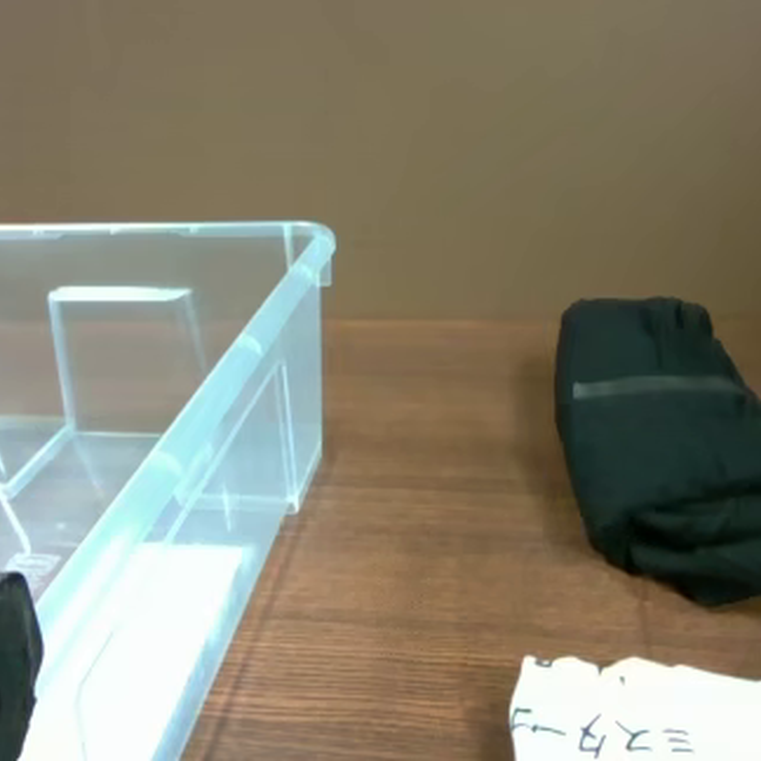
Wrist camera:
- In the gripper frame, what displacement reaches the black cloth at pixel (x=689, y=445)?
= Right by 5.0 inches, down by 5.1 inches and forward by 9.4 inches.
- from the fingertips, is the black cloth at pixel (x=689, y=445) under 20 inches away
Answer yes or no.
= Yes.
